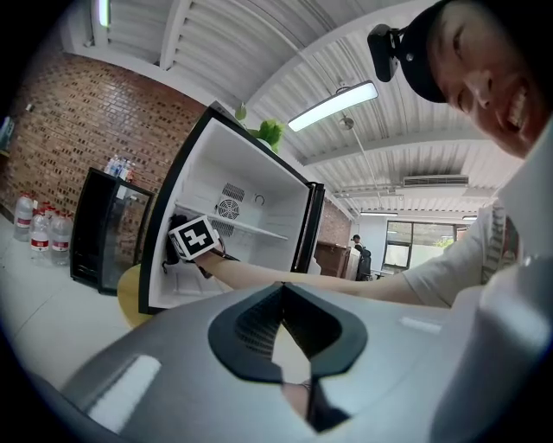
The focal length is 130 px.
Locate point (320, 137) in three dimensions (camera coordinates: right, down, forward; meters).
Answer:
(0.768, -1.519, 2.116)

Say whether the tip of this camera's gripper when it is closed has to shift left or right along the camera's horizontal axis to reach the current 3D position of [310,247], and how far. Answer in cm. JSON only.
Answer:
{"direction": "right", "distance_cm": 9.6}

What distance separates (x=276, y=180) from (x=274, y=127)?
21.0 cm

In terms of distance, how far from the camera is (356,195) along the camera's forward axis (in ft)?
10.640

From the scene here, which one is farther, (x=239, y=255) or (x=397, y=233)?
(x=397, y=233)

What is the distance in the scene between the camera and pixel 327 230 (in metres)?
3.583

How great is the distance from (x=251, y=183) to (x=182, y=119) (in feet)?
6.064

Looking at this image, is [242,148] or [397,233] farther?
[397,233]

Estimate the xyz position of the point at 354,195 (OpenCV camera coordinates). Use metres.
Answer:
(2.070, -0.677, 3.275)

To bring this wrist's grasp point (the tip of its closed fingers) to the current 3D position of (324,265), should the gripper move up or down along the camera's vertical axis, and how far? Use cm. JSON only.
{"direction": "down", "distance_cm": 44.3}

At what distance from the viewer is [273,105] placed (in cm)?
169.2

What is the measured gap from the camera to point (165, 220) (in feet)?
0.626

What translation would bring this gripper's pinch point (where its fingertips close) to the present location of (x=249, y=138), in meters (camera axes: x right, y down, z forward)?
(-0.085, -0.265, 0.193)

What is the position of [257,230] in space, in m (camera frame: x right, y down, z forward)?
(-0.064, 0.031, 0.376)

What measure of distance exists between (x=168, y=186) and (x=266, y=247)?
39.8 cm

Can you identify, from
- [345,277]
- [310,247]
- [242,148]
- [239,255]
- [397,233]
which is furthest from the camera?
[397,233]

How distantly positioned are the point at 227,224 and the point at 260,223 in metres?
0.144

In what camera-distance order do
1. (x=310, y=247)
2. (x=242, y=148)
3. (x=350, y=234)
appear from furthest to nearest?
1. (x=350, y=234)
2. (x=310, y=247)
3. (x=242, y=148)

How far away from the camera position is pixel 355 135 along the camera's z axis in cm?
157.2

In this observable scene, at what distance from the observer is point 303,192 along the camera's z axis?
1.528 ft

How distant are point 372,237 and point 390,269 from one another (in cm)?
121.4

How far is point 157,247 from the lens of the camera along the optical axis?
0.181 m

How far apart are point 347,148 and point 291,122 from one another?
125.6cm

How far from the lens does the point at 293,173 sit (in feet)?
1.358

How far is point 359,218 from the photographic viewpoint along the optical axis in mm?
4278

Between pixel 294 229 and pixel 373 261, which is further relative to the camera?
pixel 373 261

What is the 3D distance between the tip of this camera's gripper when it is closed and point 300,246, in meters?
0.331
